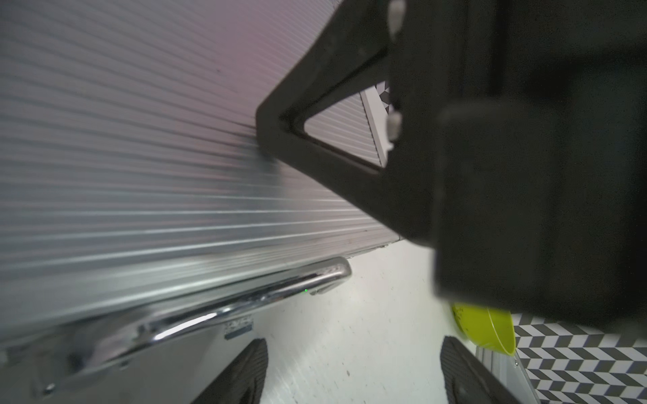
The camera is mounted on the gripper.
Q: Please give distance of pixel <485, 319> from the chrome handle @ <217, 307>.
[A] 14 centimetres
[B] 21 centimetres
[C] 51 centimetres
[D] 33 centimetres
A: D
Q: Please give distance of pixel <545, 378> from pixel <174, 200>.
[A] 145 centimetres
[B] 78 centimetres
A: B
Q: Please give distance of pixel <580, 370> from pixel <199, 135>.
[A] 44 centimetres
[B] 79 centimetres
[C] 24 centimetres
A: B
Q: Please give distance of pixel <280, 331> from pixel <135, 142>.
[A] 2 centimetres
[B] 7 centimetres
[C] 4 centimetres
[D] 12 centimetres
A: D
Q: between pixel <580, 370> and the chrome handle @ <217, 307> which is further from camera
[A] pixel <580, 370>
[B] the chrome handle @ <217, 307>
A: A
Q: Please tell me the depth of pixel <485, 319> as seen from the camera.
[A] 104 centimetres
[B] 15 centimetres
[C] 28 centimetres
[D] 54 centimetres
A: C
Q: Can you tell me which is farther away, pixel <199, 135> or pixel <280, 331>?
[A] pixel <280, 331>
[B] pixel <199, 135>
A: A
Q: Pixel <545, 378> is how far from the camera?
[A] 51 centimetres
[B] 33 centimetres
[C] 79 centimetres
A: A
